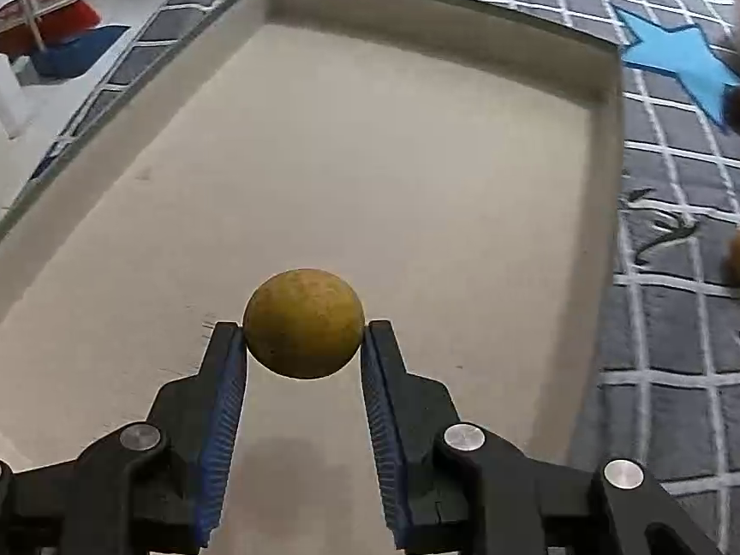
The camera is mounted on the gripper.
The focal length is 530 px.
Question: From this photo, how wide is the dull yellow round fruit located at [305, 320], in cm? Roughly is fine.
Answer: approx. 3 centimeters

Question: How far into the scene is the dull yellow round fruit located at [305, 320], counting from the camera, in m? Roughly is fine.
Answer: approx. 0.11 meters

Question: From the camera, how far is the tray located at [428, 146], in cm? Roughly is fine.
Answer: approx. 24 centimeters

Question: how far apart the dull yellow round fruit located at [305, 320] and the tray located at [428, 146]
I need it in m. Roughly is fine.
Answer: approx. 0.15 meters

